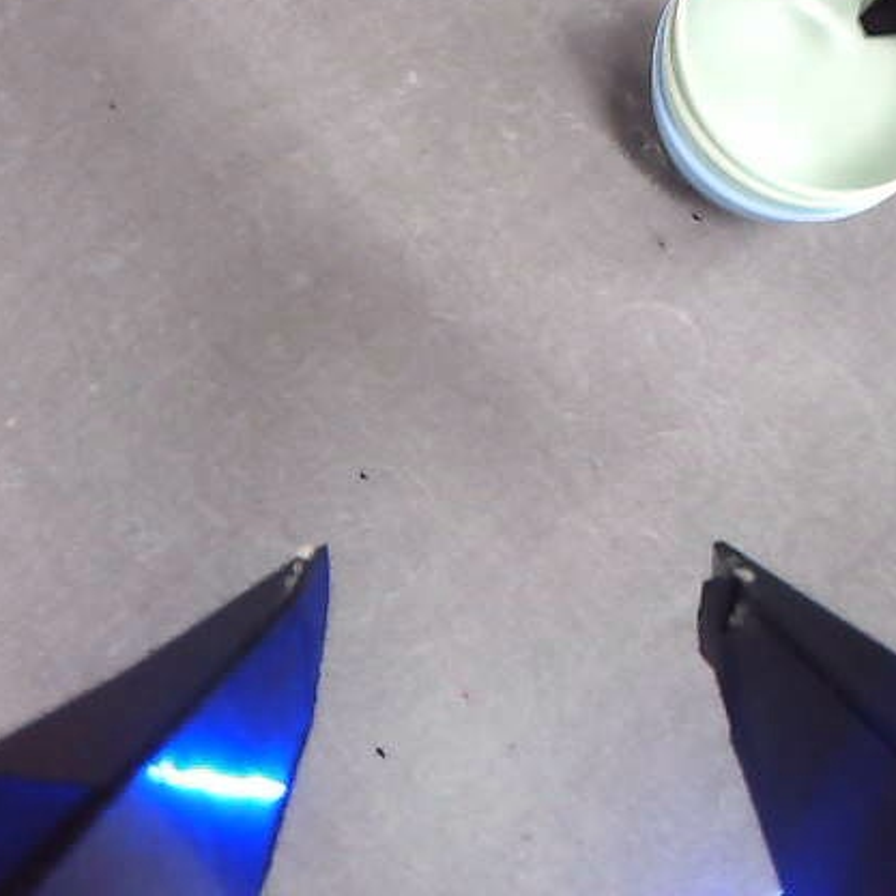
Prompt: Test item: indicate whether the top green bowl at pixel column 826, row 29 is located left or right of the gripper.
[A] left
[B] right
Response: B

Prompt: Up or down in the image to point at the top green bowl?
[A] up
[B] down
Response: A

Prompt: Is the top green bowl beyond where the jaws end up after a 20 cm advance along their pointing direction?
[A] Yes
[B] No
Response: A

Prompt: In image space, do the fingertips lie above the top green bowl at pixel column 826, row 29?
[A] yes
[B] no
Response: B

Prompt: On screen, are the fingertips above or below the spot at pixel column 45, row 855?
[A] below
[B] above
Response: B

